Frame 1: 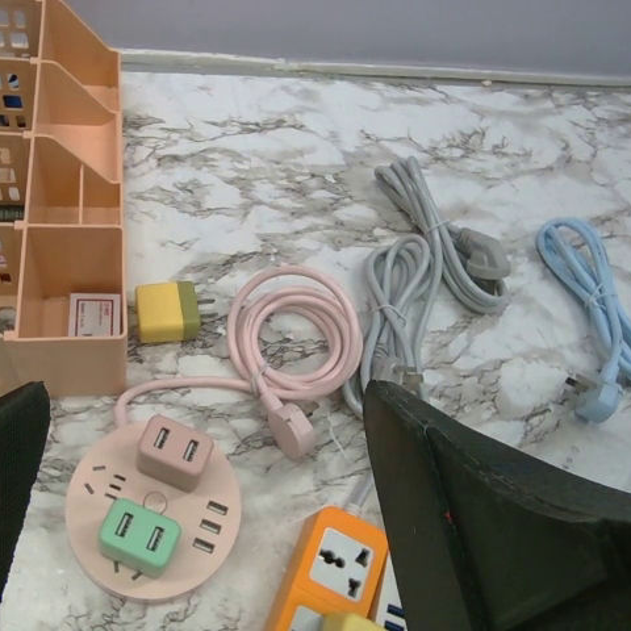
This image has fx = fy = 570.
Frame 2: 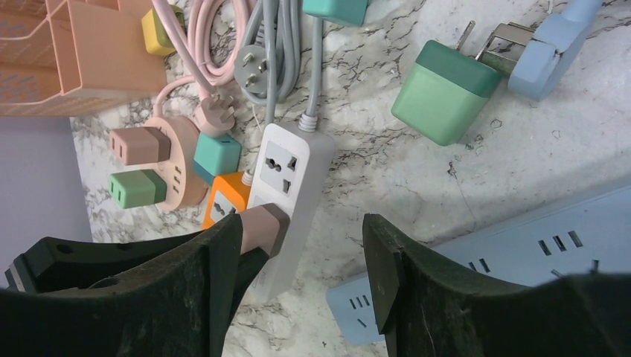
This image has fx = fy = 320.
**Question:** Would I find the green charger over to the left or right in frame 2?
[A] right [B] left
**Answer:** A

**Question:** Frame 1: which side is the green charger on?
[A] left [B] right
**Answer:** A

